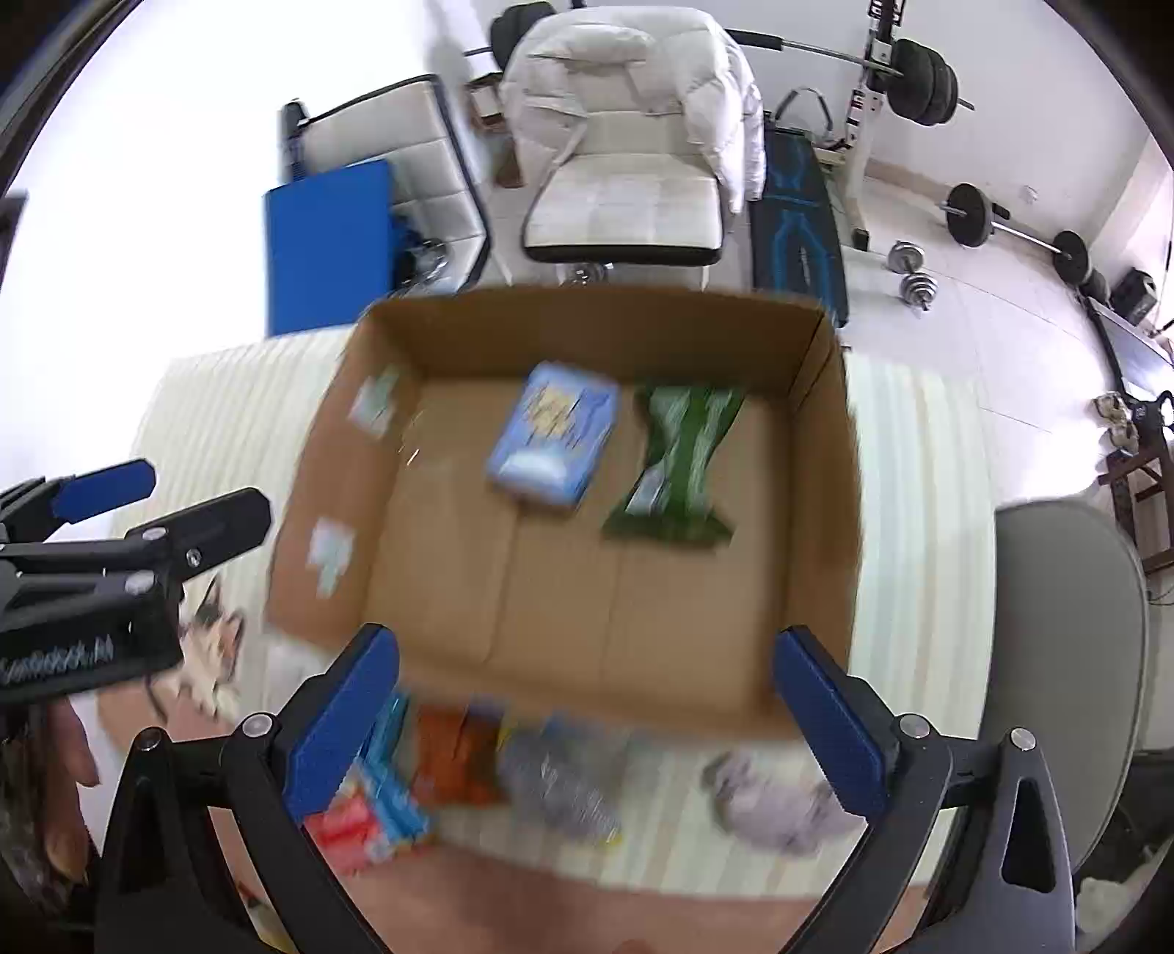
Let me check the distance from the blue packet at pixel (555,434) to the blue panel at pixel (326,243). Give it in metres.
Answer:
0.81m
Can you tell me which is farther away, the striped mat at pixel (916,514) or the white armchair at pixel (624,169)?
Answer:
The white armchair
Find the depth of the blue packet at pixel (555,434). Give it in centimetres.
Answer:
31cm
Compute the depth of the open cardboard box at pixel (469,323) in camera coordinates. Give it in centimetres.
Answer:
31cm
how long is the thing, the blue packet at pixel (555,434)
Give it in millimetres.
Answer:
102mm
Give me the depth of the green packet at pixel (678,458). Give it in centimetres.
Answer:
28cm
